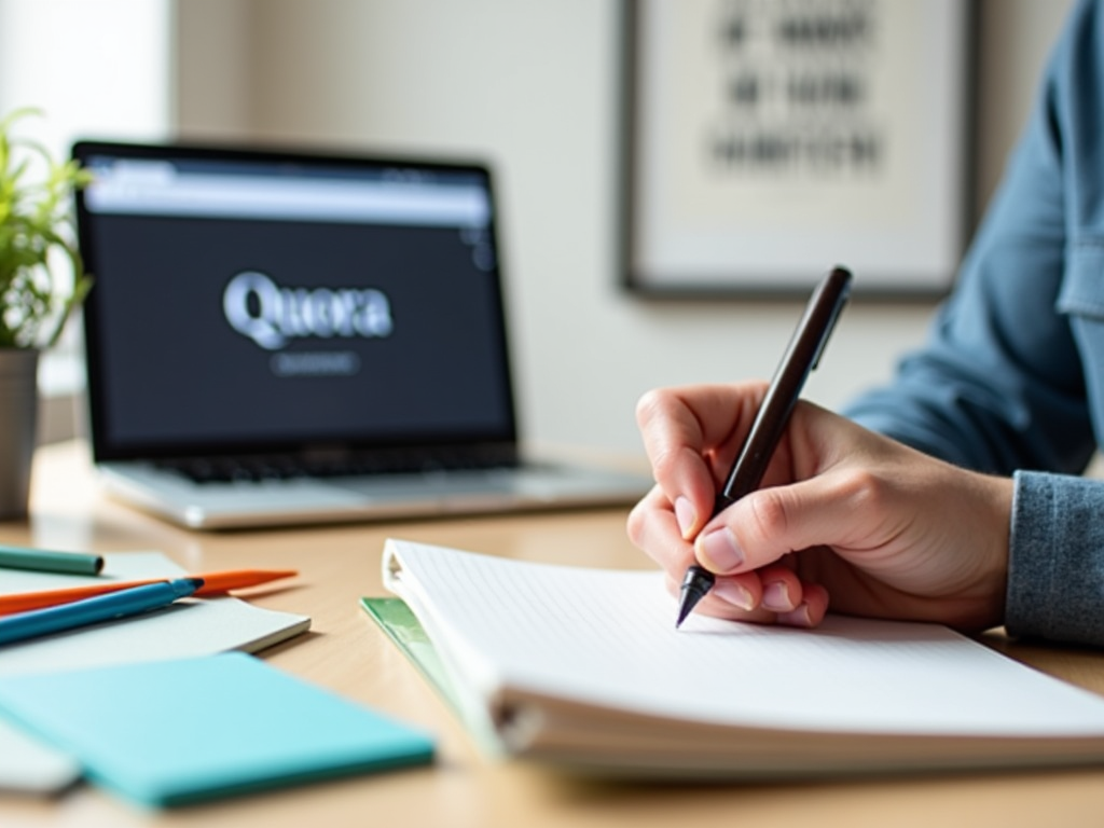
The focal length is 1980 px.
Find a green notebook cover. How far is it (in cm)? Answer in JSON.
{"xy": [426, 661], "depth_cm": 72.6}
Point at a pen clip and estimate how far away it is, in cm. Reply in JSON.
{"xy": [830, 325], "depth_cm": 83.4}
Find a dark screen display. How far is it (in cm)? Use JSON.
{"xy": [290, 332], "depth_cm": 115.7}
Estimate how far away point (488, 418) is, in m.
1.214
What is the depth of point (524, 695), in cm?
62.0
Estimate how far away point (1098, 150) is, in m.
1.054
